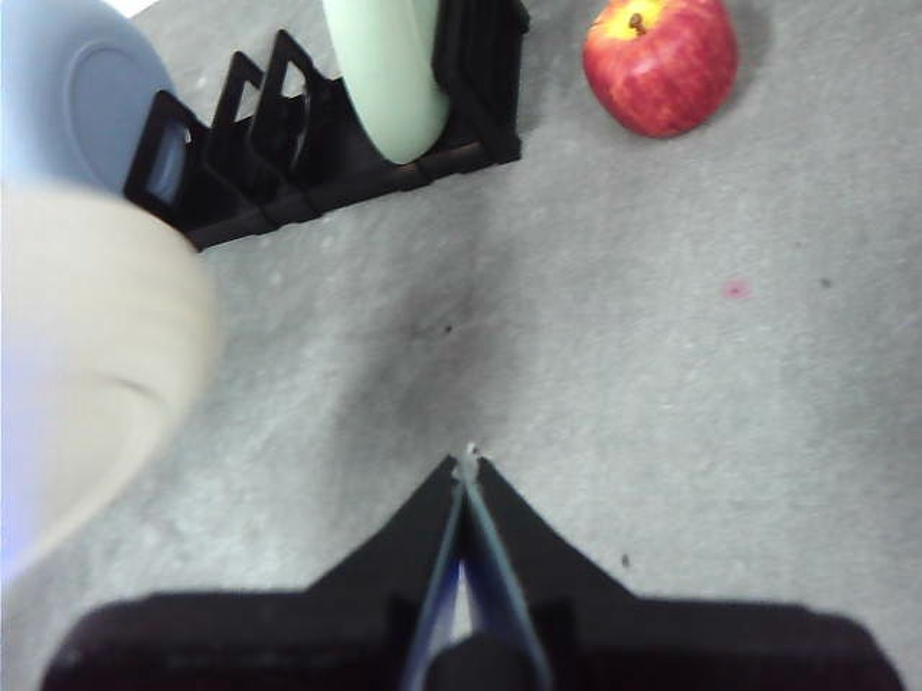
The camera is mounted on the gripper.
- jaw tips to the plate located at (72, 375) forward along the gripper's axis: 8.1 cm.
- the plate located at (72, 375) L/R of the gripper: Left.
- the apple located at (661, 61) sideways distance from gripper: Right by 8.9 cm.
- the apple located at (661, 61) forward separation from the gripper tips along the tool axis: 21.7 cm.
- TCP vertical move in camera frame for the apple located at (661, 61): Up.
